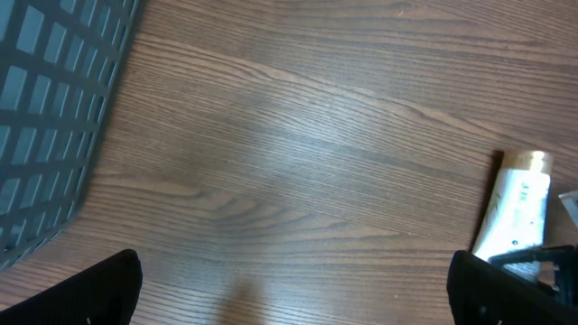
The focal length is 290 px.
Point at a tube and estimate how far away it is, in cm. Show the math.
Pixel: (512, 224)
Opposite edges: (506, 252), (539, 150)
Apparent size = √((539 - 506)² + (252 - 150)²) = 107 px
True size ≈ 12.8 cm
Depth = focal length · true size / apparent size = 290 · 12.8 / 107 = 34.7 cm
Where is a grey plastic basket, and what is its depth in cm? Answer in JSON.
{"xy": [67, 37], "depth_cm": 20.2}
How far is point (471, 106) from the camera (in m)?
0.370
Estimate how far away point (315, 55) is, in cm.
34.9
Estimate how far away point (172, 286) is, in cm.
34.6
